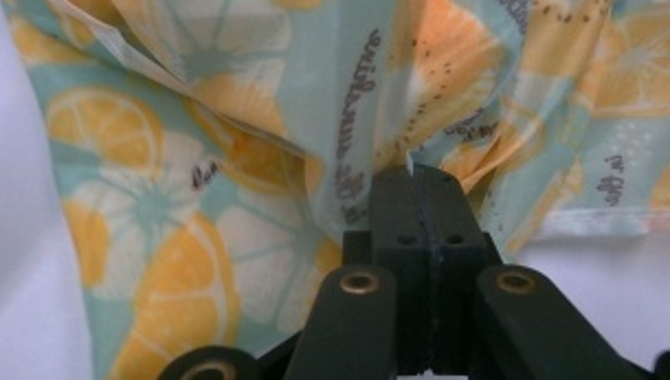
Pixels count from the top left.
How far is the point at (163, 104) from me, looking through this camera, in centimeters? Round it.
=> Roughly 12 cm from the viewpoint.
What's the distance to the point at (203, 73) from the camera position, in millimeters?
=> Its depth is about 110 mm.
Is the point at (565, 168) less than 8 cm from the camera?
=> Nope
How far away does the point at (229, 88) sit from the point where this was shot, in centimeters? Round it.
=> The point at (229, 88) sits about 11 cm away.
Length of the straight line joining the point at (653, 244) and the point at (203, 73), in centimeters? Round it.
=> My estimate is 15 cm.
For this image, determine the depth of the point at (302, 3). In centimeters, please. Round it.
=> It's 11 cm away.
